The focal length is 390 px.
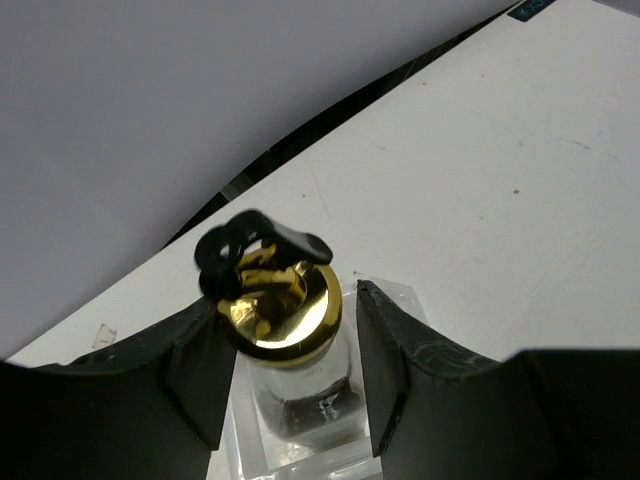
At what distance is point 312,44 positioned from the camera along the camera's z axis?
0.444m

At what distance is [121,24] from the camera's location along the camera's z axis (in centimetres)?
30.3

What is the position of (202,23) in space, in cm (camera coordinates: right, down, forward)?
(-9.7, -19.5, 34.5)

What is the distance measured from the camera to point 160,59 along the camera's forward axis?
0.341 m

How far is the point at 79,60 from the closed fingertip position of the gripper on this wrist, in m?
0.279

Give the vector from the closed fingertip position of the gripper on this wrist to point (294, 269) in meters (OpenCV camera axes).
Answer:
(0.000, -0.009, -0.035)

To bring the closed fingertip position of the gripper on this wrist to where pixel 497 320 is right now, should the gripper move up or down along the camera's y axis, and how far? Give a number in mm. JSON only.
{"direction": "down", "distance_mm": 55}

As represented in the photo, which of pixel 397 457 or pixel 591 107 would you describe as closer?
pixel 397 457

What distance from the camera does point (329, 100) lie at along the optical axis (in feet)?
1.754

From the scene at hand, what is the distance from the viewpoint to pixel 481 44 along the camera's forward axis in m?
0.569

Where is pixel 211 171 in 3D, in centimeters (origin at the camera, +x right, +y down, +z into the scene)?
(-12.1, -8.7, 46.9)

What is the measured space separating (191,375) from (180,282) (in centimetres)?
34.9

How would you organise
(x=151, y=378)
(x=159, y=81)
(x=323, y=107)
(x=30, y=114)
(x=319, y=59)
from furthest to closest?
1. (x=323, y=107)
2. (x=319, y=59)
3. (x=159, y=81)
4. (x=30, y=114)
5. (x=151, y=378)

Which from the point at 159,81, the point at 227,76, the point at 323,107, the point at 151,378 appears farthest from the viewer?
the point at 323,107

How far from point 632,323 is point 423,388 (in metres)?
0.406

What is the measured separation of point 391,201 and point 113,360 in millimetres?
401

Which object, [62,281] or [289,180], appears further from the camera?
[289,180]

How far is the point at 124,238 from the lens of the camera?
1.411 ft

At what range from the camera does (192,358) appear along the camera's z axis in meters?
0.090

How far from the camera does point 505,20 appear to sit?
0.593 m

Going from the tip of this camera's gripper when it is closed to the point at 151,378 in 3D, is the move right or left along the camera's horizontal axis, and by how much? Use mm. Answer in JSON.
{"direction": "left", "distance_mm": 23}

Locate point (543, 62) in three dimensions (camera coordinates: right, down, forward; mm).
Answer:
(321, -252, 539)

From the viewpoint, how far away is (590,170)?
442 mm

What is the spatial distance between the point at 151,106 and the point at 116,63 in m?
0.050

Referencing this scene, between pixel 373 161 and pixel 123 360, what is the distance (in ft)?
1.436

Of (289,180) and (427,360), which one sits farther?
(289,180)

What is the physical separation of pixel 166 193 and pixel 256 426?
10.72 inches
